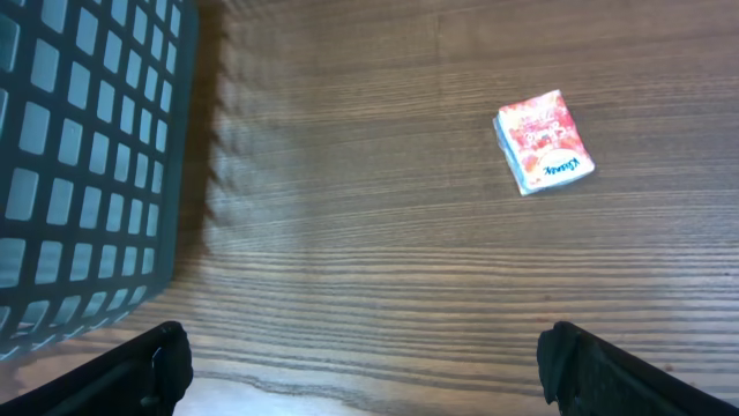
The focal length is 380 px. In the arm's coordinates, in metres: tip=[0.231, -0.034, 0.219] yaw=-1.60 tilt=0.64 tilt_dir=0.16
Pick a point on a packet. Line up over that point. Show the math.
Packet: pixel (539, 142)
Spot straight below the gripper: (407, 294)
Gap right in the image: about 0.108 m
Gap up in the image: about 0.122 m
Image right, in the arm's axes = (cos(yaw), sin(yaw)) = (cos(-1.60), sin(-1.60)) = (-0.029, -1.000)
Image up, in the arm's axes = (-sin(yaw), cos(yaw)) = (1.000, -0.029)
Move = gap right * image right + gap up * image up = 0.108 * (-0.029, -1.000) + 0.122 * (1.000, -0.029) = (0.119, -0.112) m
Target = tip + move = (0.231, -0.034) + (0.119, -0.112) = (0.350, -0.146) m
Length of the move = sqrt(0.119^2 + (-0.112)^2) = 0.163 m
Lined up before the move (within 0.02 m)? 0.163 >= 0.02, so no
